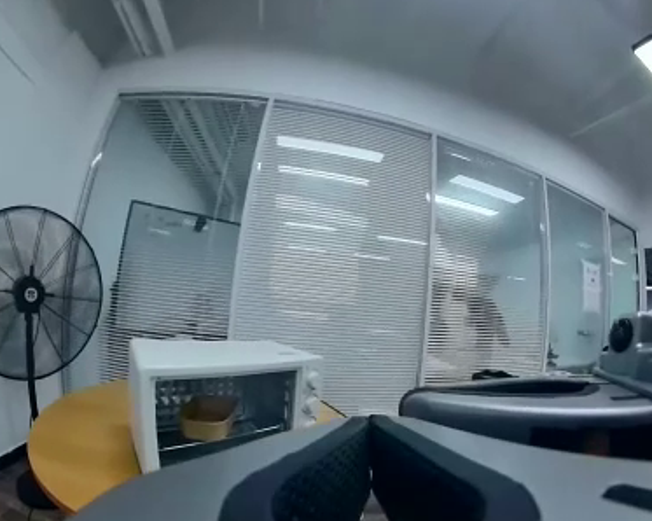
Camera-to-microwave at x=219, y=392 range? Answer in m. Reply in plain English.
The microwave at x=219, y=392 sits about 0.70 m away.
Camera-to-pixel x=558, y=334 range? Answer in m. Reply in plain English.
Pixel x=558, y=334 sits about 1.54 m away.
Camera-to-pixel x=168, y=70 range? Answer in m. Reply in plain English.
Pixel x=168, y=70 sits about 1.48 m away.
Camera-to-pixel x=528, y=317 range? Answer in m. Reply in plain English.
Pixel x=528, y=317 sits about 1.54 m away.
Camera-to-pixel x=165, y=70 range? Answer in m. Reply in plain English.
Pixel x=165, y=70 sits about 1.48 m away.
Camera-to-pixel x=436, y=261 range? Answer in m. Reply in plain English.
Pixel x=436, y=261 sits about 1.50 m away.
